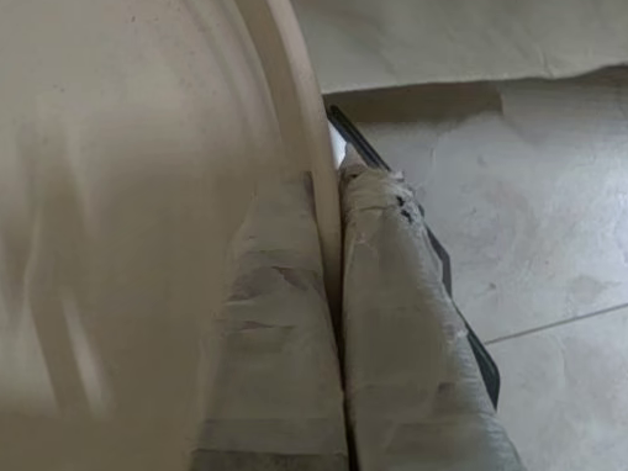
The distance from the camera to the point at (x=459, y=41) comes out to 56 centimetres.
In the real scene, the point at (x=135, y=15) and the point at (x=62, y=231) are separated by 5 centimetres, point to point.
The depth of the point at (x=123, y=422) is 17 centimetres.
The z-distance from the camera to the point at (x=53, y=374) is 18 centimetres.
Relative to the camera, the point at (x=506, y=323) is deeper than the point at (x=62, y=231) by 72 centimetres.
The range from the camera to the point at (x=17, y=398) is 18 centimetres.
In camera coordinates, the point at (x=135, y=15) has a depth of 16 centimetres.
